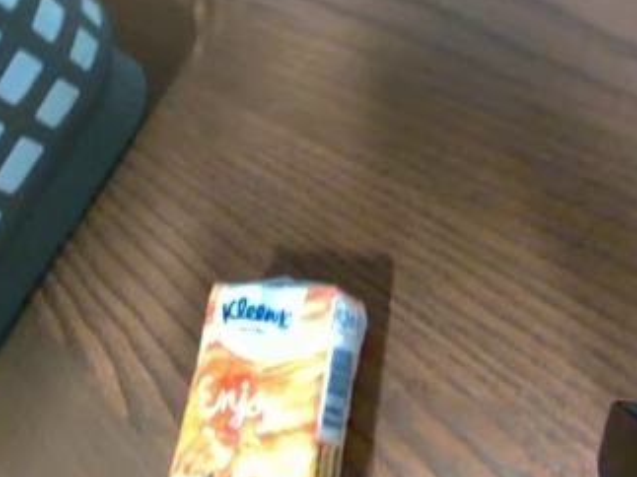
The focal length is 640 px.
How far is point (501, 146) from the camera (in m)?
0.219
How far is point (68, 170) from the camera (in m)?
0.313
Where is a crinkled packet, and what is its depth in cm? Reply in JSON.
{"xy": [255, 466], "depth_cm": 19.7}
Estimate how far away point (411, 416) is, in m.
0.204
